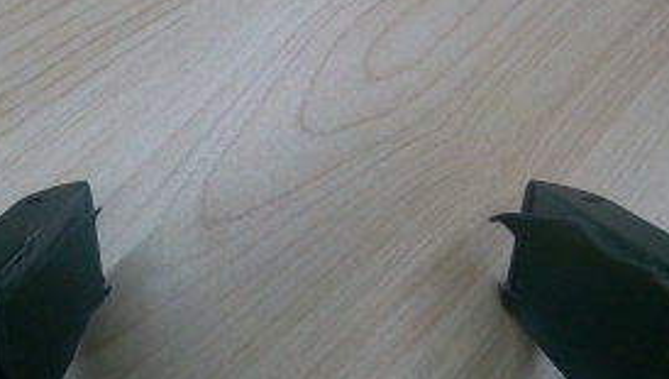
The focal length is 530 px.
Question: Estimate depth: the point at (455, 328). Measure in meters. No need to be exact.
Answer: 0.13 m or so.

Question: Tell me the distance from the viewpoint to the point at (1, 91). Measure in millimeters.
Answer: Maybe 132 mm.

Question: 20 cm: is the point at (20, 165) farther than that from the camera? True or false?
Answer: false

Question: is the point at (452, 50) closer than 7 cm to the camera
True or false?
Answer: false

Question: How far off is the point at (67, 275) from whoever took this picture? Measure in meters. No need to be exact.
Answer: The camera is 0.08 m from the point at (67, 275).

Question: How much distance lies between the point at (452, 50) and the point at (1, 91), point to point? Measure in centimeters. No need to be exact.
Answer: Somewhere around 12 cm.

